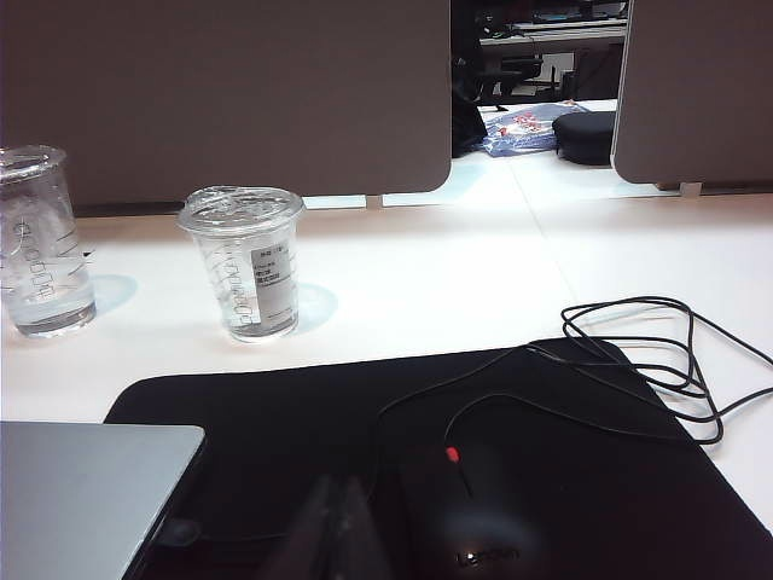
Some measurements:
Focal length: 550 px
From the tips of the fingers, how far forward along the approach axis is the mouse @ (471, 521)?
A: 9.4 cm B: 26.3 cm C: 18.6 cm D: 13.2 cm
A
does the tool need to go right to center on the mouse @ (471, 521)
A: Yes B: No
A
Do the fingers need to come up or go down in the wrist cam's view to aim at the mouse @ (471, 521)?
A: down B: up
A
